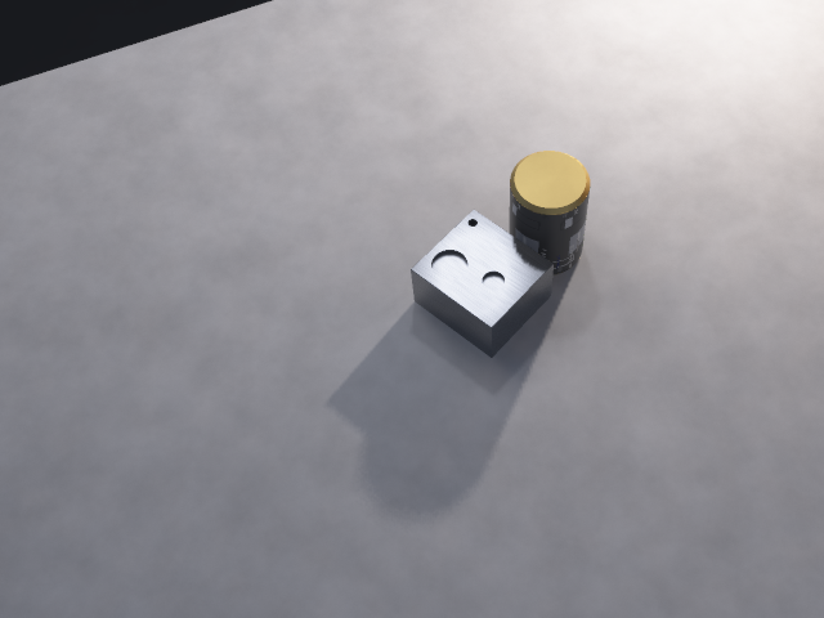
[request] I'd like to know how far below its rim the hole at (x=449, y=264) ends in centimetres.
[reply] 0.6 centimetres
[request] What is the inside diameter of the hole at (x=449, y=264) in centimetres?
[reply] 3.4 centimetres
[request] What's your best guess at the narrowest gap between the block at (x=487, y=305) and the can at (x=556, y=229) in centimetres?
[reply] 0.5 centimetres
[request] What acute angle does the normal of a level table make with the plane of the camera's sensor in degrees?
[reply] 59 deg
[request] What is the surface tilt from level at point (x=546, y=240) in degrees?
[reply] 90 deg
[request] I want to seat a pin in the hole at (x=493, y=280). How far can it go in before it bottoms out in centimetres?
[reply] 0.5 centimetres
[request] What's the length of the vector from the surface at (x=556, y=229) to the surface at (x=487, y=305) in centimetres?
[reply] 9.6 centimetres
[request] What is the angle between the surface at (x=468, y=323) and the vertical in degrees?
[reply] 0 deg
